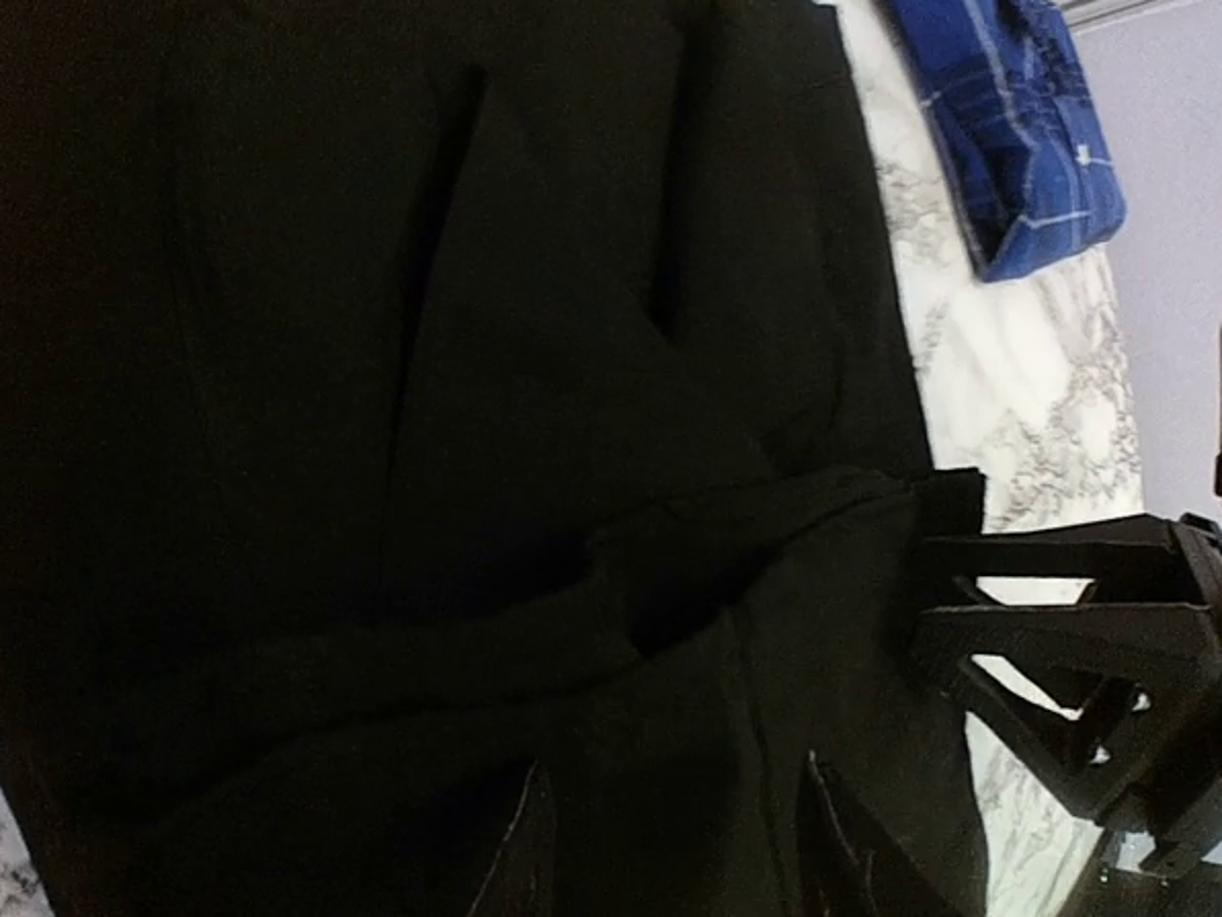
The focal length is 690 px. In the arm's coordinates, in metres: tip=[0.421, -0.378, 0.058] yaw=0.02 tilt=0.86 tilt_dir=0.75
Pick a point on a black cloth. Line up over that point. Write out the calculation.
Black cloth: pixel (462, 429)
Where the gripper would land: (594, 761)
Gap right in the image ≈ -0.019 m
Gap up in the image ≈ 0.056 m
Image right, in the arm's axes = (cos(yaw), sin(yaw)) = (cos(0.02), sin(0.02)) = (1.000, 0.020)
Image up, in the arm's axes = (-sin(yaw), cos(yaw)) = (-0.020, 1.000)
Move = gap right * image right + gap up * image up = -0.019 * (1.000, 0.020) + 0.056 * (-0.020, 1.000) = (-0.020, 0.056) m
Goal = tip + move = (0.421, -0.378) + (-0.020, 0.056) = (0.401, -0.322) m
Distance to move = sqrt((-0.020)^2 + 0.056^2) = 0.059 m
Lined up already (within 0.02 m)? 0.059 >= 0.02, so no
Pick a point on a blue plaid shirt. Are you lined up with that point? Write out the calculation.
Blue plaid shirt: pixel (991, 50)
Where the gripper would land: (594, 761)
Gap right in the image ≈ 0.188 m
Gap up in the image ≈ 0.231 m
Image right, in the arm's axes = (cos(yaw), sin(yaw)) = (cos(0.02), sin(0.02)) = (1.000, 0.020)
Image up, in the arm's axes = (-sin(yaw), cos(yaw)) = (-0.020, 1.000)
Move = gap right * image right + gap up * image up = 0.188 * (1.000, 0.020) + 0.231 * (-0.020, 1.000) = (0.183, 0.235) m
Goal = tip + move = (0.421, -0.378) + (0.183, 0.235) = (0.604, -0.143) m
Distance to move = sqrt(0.183^2 + 0.235^2) = 0.298 m
Lined up (within 0.02 m)? 0.298 >= 0.02, so no
